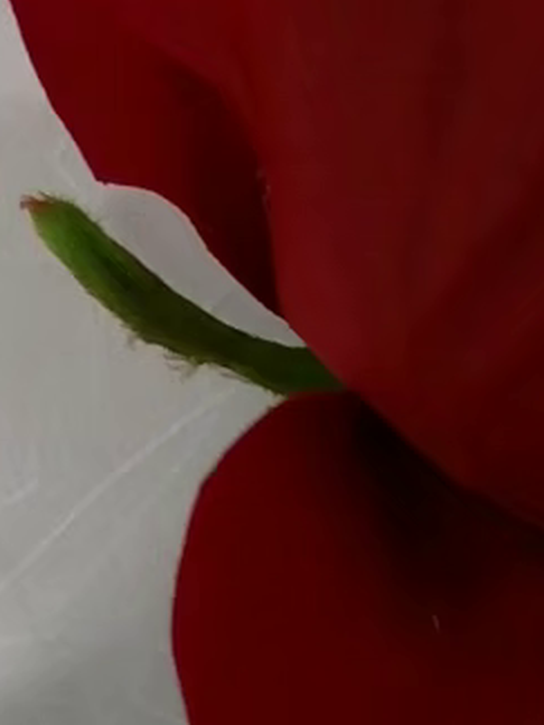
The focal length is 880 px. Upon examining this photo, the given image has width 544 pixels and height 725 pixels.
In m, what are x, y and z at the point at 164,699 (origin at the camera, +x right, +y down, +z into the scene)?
(-0.013, 0.042, 0.106)

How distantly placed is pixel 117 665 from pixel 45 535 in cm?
1.9

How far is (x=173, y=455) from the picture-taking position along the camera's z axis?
0.097m

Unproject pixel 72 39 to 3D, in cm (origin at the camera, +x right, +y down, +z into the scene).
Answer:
(-1.8, -3.0, 8.1)

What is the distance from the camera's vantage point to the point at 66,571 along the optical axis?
0.326 feet

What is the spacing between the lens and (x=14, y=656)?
102mm

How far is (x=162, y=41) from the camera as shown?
0.080 m

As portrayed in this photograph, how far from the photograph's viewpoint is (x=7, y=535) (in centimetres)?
9.7

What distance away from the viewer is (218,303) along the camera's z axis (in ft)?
0.304

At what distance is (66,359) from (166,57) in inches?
1.26

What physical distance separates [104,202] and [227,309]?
1.7cm

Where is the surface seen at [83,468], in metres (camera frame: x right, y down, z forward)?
(-0.021, 0.012, 0.096)

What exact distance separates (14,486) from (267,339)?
3.3cm

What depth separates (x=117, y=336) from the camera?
9.2 centimetres

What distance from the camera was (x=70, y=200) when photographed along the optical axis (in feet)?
0.288

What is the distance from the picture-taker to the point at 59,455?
0.095 metres

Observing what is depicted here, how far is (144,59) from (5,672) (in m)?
0.072

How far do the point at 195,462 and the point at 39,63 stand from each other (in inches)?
1.74
